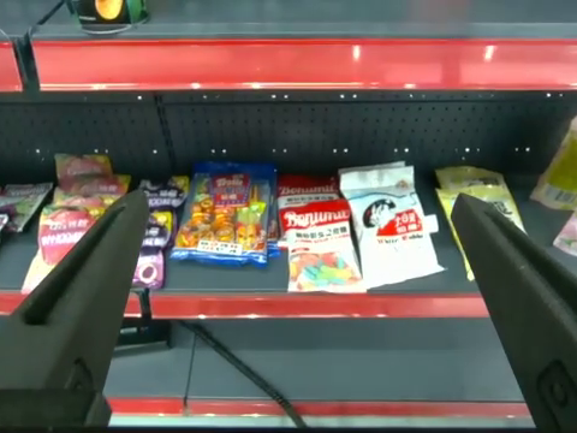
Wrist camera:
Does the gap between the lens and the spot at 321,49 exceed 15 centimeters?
yes
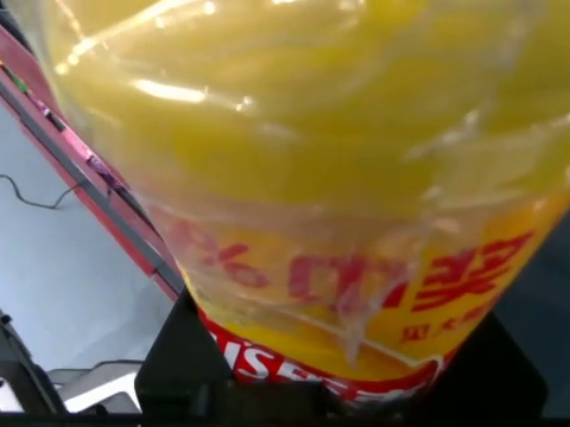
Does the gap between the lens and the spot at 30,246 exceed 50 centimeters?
yes
